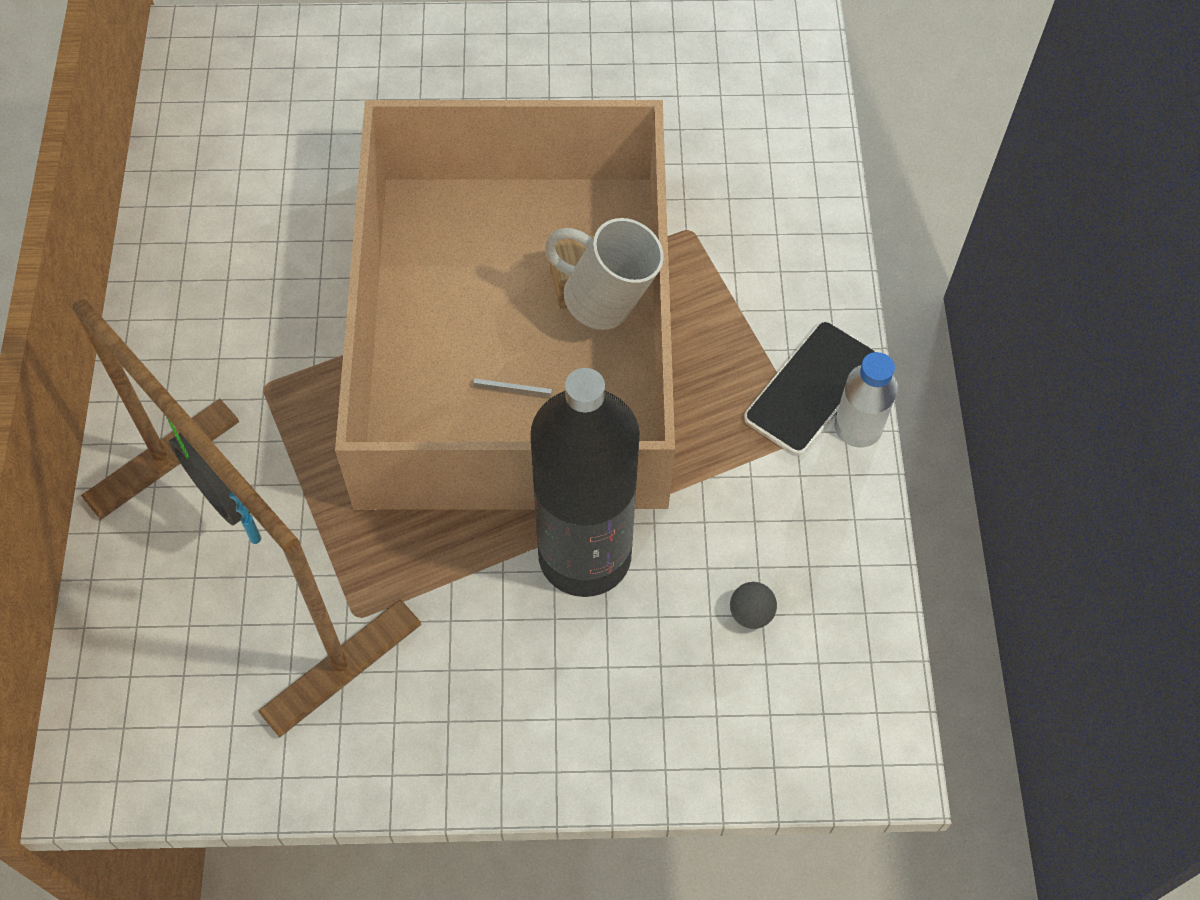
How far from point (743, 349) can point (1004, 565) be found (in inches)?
27.26

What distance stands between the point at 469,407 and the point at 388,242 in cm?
21.9

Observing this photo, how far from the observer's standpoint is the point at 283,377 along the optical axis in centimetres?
150.7

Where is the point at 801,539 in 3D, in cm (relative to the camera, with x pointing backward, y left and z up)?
(-142.9, -19.0, -8.5)

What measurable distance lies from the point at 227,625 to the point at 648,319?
51.3 centimetres

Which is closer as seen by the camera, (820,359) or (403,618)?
(403,618)

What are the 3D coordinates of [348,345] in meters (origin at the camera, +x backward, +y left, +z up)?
(-1.384, 0.230, 0.096)

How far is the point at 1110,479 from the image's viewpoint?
1.63 metres

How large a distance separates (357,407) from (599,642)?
0.31m

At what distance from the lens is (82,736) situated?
133.2 centimetres

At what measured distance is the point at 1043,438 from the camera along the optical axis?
6.085ft

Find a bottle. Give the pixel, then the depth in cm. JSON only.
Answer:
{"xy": [867, 401], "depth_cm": 140.4}

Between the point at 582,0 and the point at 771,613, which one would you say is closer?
the point at 771,613

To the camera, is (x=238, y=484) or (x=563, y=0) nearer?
(x=238, y=484)

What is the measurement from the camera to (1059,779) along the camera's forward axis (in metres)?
1.82

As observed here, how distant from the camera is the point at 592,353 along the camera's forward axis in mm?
1520

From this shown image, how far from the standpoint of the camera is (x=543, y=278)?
5.125 ft

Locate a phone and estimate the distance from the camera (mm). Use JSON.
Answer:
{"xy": [807, 389], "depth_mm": 1496}

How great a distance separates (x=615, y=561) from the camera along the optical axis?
1351 mm
